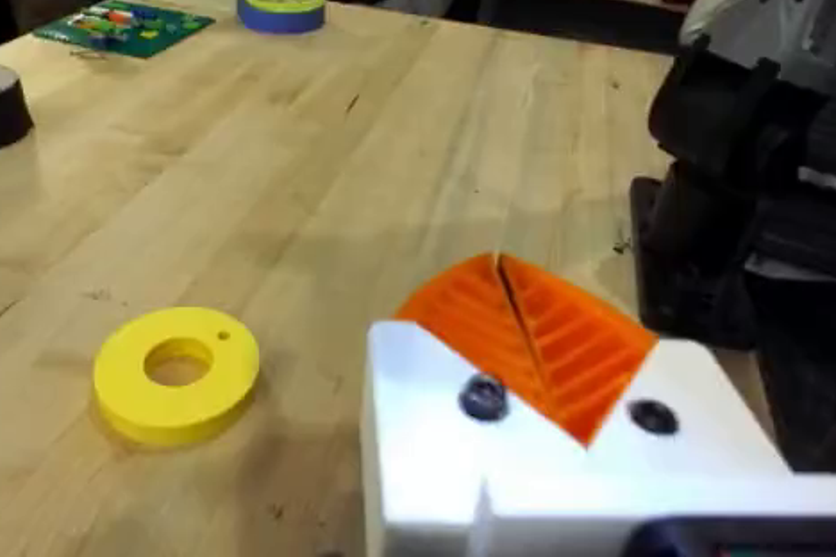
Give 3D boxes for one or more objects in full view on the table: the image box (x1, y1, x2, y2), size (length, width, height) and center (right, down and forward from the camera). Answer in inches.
- yellow ring: [93, 307, 259, 445], [3.3, 3.3, 0.6], [-5.1, 2.1, 13.7] in

